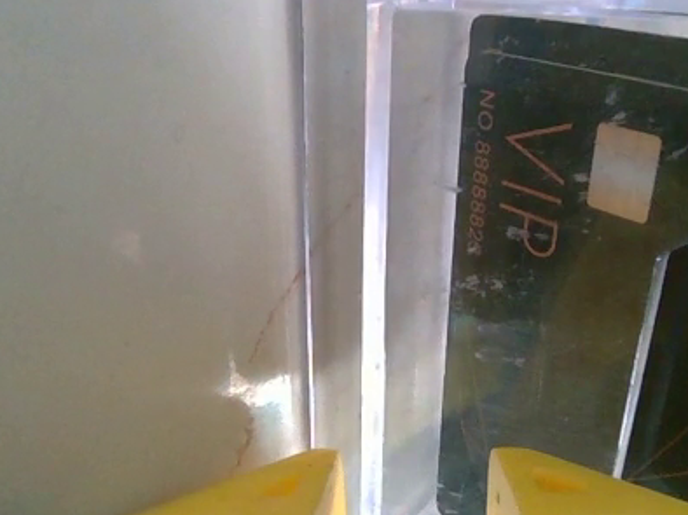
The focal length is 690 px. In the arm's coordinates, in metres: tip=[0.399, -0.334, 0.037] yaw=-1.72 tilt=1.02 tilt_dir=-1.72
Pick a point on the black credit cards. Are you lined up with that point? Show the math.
Black credit cards: pixel (596, 315)
Spot straight below the gripper: (367, 459)
Gap right in the image ≈ 0.015 m
Gap up in the image ≈ 0.024 m
Image right, in the arm's axes = (cos(yaw), sin(yaw)) = (cos(-1.72), sin(-1.72)) = (-0.149, -0.989)
Image up, in the arm's axes = (-sin(yaw), cos(yaw)) = (0.989, -0.149)
Move = gap right × image right + gap up × image up = 0.015 × (-0.149, -0.989) + 0.024 × (0.989, -0.149) = (0.022, -0.018) m
Target = tip + move = (0.399, -0.334) + (0.022, -0.018) = (0.421, -0.352) m
Length of the move = √(0.022² + (-0.018)²) = 0.028 m
Lined up (within 0.02 m)? 0.028 ≥ 0.02, so no
